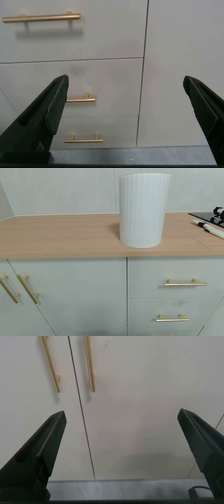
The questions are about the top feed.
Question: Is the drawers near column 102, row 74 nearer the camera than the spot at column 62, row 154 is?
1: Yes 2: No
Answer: 1

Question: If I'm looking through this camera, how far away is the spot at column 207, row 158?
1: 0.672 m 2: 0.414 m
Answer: 1

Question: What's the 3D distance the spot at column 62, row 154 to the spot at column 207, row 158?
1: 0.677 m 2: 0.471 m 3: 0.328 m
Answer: 1

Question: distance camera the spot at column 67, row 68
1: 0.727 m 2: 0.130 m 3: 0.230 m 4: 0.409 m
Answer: 4

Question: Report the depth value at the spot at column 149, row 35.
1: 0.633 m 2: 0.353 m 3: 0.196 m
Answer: 2

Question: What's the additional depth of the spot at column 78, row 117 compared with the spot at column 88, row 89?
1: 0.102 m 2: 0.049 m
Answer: 1

